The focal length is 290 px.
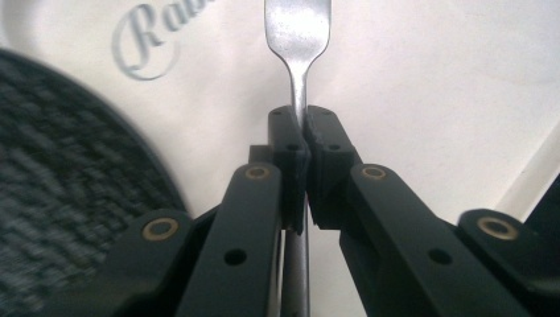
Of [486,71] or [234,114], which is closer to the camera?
[234,114]

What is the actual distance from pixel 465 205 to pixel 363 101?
89 millimetres

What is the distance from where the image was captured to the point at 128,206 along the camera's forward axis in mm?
117

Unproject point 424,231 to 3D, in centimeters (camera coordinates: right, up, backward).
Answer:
(3.0, -1.5, -5.9)

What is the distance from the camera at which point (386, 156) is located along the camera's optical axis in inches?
6.29

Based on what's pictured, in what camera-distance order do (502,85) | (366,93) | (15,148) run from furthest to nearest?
1. (502,85)
2. (366,93)
3. (15,148)

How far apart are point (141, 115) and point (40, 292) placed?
0.08m

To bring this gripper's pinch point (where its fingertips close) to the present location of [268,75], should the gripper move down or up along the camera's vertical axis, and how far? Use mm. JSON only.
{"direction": "up", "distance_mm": 38}

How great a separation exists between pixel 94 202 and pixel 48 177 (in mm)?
20

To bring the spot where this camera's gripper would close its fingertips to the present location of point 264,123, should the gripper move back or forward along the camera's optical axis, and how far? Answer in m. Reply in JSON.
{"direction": "forward", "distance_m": 0.039}

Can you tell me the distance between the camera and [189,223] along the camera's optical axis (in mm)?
65

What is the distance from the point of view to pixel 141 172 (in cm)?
11.7

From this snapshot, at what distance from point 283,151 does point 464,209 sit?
0.14 meters

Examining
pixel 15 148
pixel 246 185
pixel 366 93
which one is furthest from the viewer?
pixel 366 93

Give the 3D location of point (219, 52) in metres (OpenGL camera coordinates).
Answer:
(-0.030, 0.054, -0.144)

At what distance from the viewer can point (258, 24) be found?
0.15 m

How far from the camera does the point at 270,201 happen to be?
6.9cm

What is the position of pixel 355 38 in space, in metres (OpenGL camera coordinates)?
(0.042, 0.067, -0.159)

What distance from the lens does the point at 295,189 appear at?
0.294 feet

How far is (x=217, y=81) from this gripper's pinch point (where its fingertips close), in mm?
62

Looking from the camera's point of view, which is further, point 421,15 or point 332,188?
point 421,15

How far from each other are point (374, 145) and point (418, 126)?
30mm

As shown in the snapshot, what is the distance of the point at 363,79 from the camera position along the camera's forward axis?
0.520ft

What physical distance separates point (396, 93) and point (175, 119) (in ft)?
0.40

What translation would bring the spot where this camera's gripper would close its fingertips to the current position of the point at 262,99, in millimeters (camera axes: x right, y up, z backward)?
(-14, 26, -40)

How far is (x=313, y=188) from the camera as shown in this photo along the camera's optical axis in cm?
9.1

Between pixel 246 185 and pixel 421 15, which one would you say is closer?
pixel 246 185
